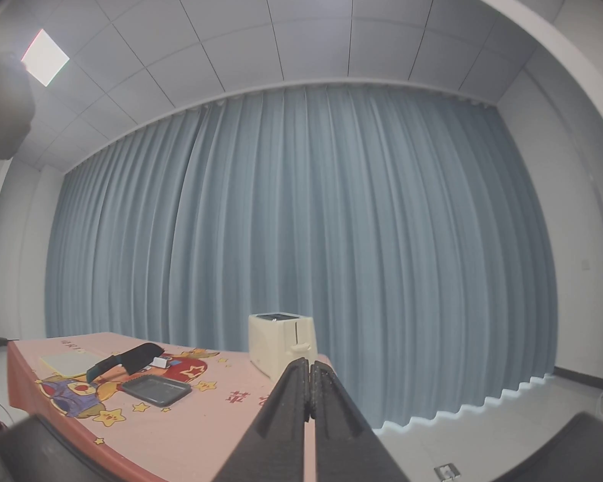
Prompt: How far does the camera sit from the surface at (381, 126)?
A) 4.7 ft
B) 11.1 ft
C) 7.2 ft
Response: A) 4.7 ft

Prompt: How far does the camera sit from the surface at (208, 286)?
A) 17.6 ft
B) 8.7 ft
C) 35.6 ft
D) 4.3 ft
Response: D) 4.3 ft

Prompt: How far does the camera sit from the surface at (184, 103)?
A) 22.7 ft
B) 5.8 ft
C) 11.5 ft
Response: B) 5.8 ft

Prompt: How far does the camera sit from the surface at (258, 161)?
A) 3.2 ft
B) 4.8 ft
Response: B) 4.8 ft

